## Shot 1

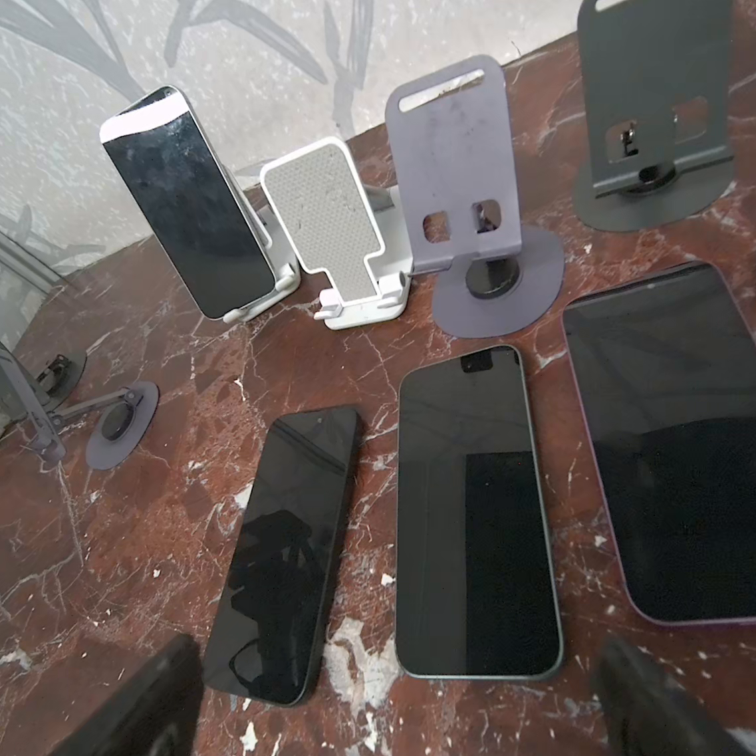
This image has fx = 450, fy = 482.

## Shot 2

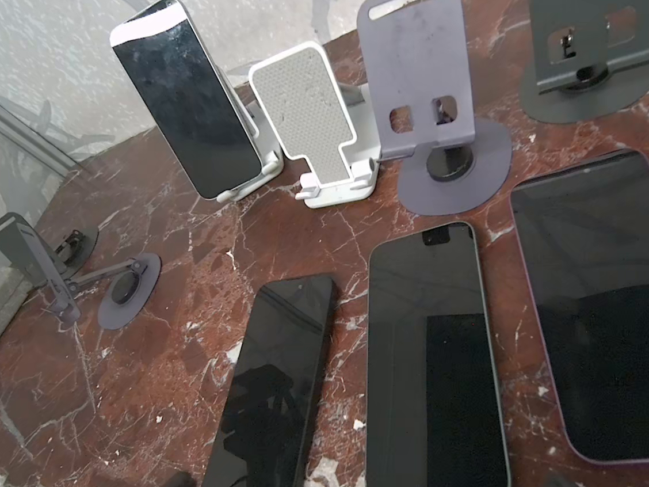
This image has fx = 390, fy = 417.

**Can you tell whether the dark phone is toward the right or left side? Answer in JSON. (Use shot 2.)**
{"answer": "left"}

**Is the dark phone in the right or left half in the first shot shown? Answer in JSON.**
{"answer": "left"}

